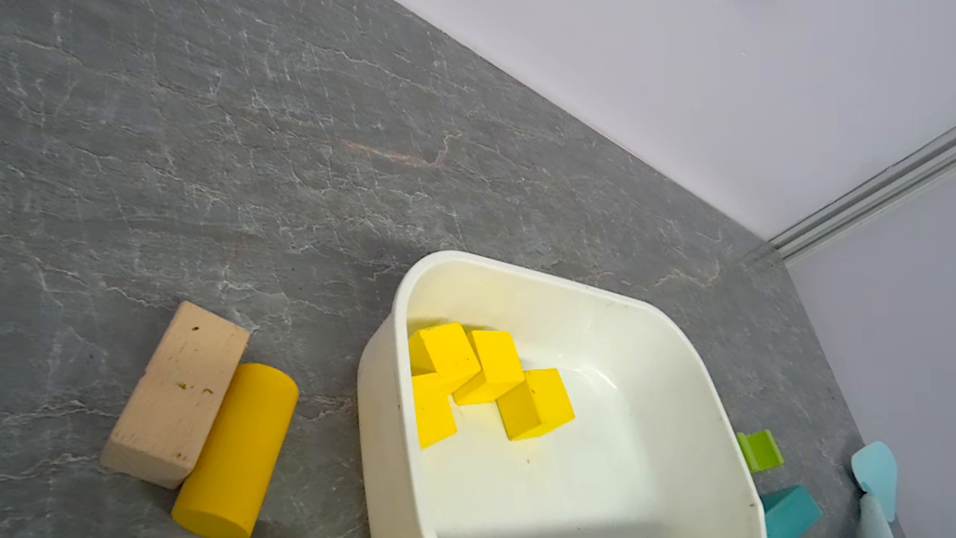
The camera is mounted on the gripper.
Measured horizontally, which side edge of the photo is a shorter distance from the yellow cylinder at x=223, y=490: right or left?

left

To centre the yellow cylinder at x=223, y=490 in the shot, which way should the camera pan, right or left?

left

